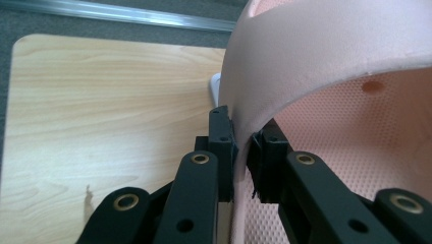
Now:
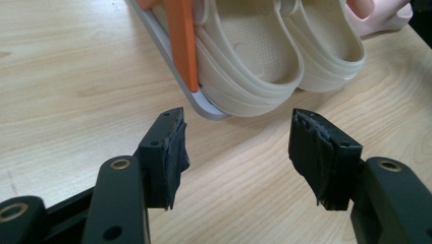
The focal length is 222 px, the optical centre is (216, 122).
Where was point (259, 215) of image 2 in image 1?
out of view
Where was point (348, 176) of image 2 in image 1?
on the gripper
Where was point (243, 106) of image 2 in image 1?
out of view
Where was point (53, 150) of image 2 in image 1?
out of view
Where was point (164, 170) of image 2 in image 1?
on the gripper
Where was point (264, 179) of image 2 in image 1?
out of view
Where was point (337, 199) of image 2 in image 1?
on the gripper
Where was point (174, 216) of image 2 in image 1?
out of view
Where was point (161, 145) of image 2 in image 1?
on the gripper
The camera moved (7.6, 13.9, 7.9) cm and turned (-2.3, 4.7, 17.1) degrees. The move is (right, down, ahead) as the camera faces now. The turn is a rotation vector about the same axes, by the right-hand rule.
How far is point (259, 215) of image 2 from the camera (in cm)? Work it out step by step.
Same point in image 1: out of view, so can't triangulate
Depth ≈ 19.1 cm
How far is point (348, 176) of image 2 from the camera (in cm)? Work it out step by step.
Same point in image 1: it moves with the camera, so can't triangulate
Depth ≈ 7.3 cm
